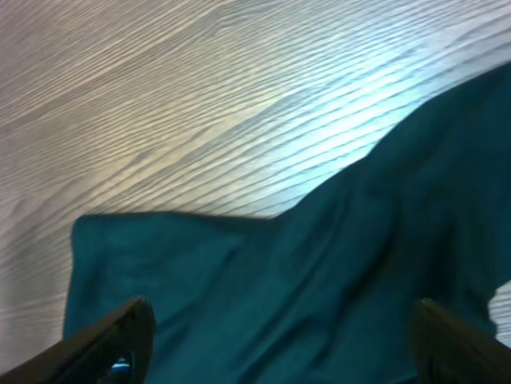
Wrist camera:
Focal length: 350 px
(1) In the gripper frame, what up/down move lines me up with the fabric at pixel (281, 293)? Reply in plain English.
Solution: It's 0.143 m down.
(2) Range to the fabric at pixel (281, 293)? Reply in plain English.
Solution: Maybe 0.311 m.
